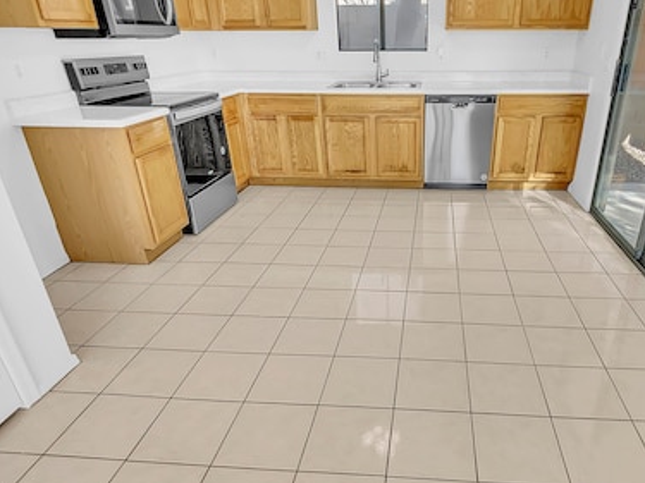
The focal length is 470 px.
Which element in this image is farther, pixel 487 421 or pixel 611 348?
pixel 611 348

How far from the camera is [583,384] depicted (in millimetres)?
1826

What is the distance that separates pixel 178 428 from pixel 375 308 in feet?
3.69

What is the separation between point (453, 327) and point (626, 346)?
838mm

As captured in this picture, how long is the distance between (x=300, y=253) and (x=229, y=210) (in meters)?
1.15

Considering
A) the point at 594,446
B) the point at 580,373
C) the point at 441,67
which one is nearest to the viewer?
the point at 594,446

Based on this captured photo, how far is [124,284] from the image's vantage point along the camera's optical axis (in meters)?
3.06

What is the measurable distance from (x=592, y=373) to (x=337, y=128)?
3.14 m

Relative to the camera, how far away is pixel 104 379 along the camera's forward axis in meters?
2.22

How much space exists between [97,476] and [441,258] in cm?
215

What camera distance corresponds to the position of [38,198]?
3.25 metres

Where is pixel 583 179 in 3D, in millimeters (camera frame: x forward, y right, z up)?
(3687, 2237, 528)

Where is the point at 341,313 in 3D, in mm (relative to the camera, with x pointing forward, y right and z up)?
(2522, 122, -395)

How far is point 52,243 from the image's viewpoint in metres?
3.33

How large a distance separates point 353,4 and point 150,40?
184cm

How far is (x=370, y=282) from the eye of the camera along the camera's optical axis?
2807mm

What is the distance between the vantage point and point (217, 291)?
2882 mm

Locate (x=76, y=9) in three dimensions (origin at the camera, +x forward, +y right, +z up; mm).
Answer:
(3056, -1384, 1341)

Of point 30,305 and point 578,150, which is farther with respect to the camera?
point 578,150

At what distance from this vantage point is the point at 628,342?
204 centimetres

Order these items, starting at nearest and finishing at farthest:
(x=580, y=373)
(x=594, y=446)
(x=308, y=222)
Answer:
(x=594, y=446), (x=580, y=373), (x=308, y=222)

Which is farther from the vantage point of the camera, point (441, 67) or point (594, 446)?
point (441, 67)

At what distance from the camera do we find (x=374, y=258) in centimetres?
310
